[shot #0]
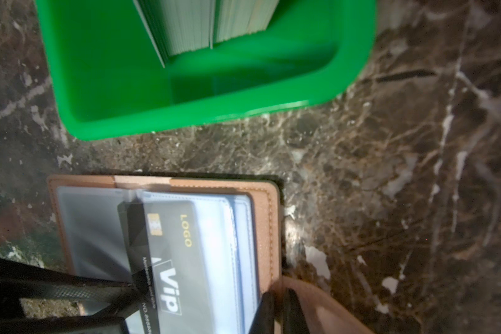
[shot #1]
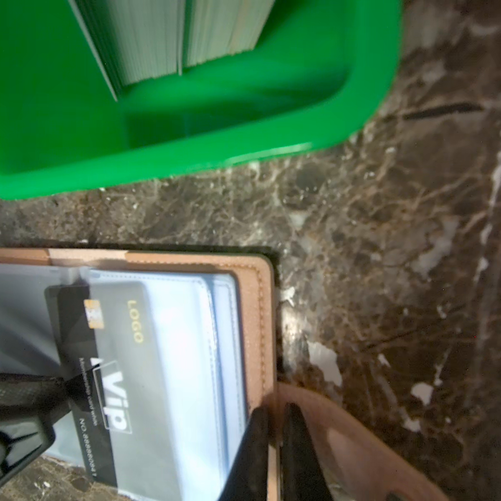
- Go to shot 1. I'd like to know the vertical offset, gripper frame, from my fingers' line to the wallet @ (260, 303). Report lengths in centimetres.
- 3.6 centimetres up
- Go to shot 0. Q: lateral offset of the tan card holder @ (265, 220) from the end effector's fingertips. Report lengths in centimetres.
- 0.4 centimetres left
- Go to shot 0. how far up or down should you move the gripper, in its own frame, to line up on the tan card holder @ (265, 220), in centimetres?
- 3.3 centimetres up
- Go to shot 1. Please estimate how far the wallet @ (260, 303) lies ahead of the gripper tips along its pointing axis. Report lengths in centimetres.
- 1.2 centimetres
